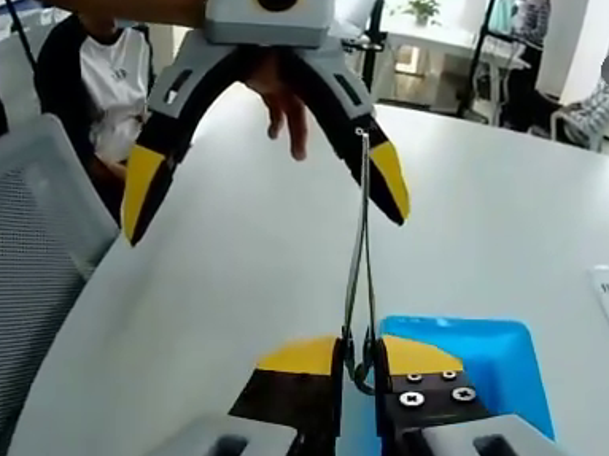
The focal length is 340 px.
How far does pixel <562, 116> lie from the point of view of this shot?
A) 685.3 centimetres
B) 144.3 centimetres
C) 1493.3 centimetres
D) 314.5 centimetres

B

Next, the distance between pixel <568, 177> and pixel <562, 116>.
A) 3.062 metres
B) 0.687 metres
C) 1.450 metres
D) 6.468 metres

C

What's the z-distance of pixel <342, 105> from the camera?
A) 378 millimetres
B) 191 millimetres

B

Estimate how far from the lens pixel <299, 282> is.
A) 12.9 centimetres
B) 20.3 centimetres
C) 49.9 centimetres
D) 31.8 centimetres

D

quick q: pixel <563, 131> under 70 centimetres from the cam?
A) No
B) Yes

A

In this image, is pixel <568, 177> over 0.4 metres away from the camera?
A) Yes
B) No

A

